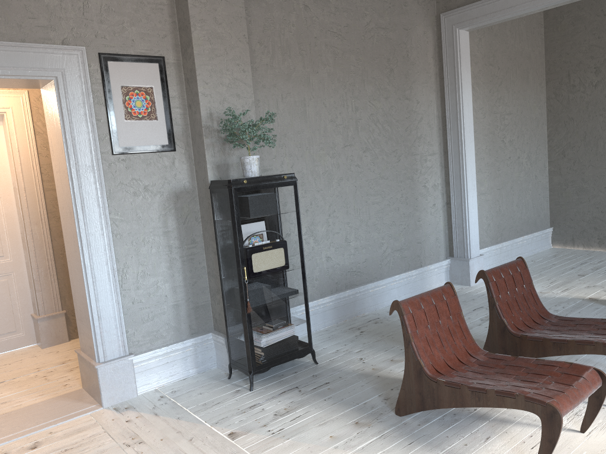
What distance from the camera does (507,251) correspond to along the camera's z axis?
6802mm

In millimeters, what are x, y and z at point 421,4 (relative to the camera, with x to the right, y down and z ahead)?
(1007, -2351, 5531)

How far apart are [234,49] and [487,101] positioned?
3640 mm

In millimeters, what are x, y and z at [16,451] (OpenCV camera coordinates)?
(-1817, 1323, 3079)

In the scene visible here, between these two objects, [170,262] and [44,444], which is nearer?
[44,444]

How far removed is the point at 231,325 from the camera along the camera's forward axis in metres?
3.75

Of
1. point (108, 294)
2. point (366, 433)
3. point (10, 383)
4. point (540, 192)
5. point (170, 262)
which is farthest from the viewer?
point (540, 192)

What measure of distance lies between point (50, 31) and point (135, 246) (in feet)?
4.83

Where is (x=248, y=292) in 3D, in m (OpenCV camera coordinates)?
(-0.53, 0.45, 3.58)

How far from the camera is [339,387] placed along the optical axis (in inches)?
140

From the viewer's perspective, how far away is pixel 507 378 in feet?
9.01

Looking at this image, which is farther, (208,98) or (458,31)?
(458,31)

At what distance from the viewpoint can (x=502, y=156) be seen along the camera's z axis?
665cm

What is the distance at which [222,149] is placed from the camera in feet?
12.7

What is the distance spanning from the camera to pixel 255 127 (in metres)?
3.71

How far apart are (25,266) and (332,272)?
2937 millimetres

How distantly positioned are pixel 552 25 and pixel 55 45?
6.29 m

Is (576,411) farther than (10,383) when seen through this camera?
No

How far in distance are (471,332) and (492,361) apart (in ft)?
4.62

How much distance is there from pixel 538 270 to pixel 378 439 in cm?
414

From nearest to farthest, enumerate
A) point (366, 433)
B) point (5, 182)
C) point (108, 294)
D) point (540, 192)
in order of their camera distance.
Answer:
point (366, 433) → point (108, 294) → point (5, 182) → point (540, 192)

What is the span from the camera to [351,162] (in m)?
4.99

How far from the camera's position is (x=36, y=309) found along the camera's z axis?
195 inches
